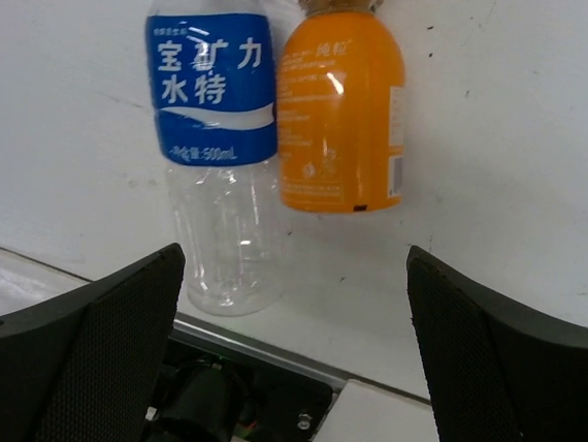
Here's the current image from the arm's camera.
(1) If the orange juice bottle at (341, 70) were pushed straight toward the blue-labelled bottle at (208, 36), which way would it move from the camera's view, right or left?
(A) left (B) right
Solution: (A) left
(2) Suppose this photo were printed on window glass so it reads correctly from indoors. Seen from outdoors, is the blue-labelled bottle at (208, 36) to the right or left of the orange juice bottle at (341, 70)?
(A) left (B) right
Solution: (B) right
